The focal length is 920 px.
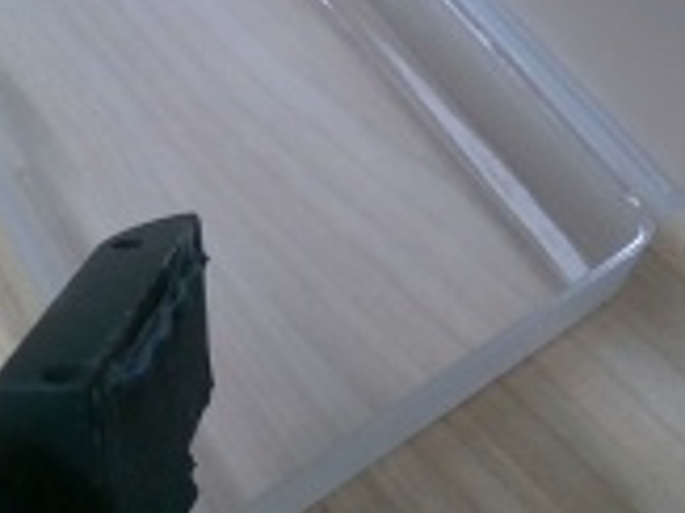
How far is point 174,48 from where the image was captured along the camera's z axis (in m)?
0.158

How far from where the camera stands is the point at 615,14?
151 mm

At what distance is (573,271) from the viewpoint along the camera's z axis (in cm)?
13.5

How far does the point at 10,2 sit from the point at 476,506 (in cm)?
11.8

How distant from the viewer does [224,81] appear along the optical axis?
0.505 ft

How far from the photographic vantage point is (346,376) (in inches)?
5.20

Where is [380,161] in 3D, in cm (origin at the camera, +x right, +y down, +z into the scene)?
(0.6, -1.5, 14.5)

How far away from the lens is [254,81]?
0.153 meters

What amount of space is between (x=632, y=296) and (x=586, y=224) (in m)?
0.013

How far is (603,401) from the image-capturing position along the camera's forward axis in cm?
12.7

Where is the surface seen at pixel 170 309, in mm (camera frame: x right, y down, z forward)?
(-16, 5, 85)

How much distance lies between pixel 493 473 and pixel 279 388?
1.27 inches

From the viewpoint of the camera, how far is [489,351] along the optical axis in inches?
5.17

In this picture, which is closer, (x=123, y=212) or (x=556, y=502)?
(x=556, y=502)

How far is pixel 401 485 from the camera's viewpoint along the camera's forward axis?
0.125 metres

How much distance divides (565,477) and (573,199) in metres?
0.042

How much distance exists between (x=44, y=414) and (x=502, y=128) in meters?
0.097

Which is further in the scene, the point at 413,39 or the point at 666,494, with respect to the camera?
the point at 413,39

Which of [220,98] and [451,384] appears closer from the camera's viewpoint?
[451,384]

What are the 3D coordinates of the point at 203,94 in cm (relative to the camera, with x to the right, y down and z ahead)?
(-2.3, -2.7, 15.3)

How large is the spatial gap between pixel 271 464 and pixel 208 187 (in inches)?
1.78
